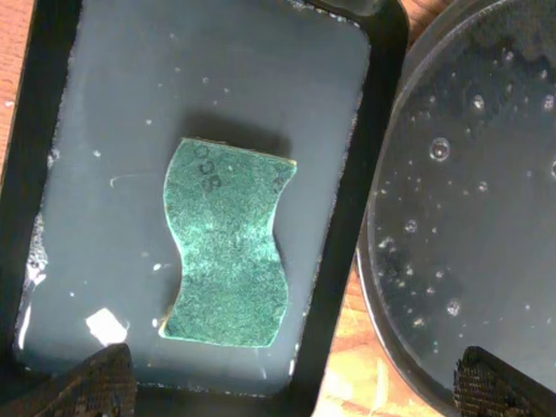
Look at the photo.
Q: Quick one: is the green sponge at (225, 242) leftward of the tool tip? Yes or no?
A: yes
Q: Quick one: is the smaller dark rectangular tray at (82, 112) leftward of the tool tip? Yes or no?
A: yes
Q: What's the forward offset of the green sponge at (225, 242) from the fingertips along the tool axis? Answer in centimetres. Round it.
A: 13 centimetres
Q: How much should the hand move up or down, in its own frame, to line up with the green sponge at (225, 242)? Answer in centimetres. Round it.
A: down 4 centimetres
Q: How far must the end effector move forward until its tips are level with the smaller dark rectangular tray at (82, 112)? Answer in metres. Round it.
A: 0.16 metres
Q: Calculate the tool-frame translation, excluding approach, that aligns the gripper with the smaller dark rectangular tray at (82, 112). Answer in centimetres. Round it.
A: left 12 centimetres; up 3 centimetres
